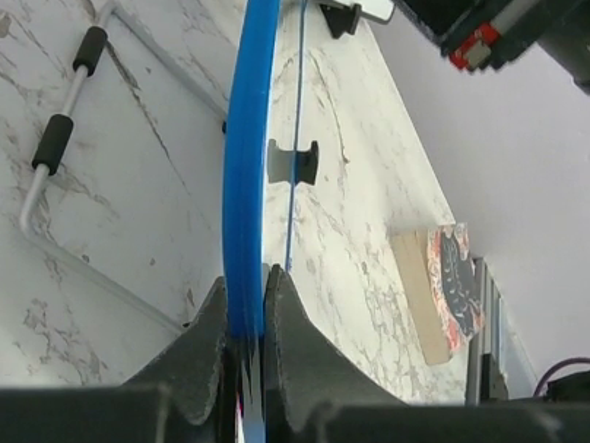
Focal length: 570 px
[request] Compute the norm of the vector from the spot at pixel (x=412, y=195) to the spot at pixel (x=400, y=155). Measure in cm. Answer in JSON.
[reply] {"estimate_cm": 4.9}
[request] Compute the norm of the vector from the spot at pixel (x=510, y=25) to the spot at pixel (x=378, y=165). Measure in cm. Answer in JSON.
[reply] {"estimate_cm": 39.3}
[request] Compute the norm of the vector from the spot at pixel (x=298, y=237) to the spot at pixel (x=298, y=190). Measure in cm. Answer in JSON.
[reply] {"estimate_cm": 4.0}
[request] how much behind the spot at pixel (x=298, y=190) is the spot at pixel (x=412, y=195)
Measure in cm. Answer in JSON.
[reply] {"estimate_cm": 26.0}
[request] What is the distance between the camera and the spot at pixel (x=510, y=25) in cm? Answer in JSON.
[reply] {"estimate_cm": 21.7}
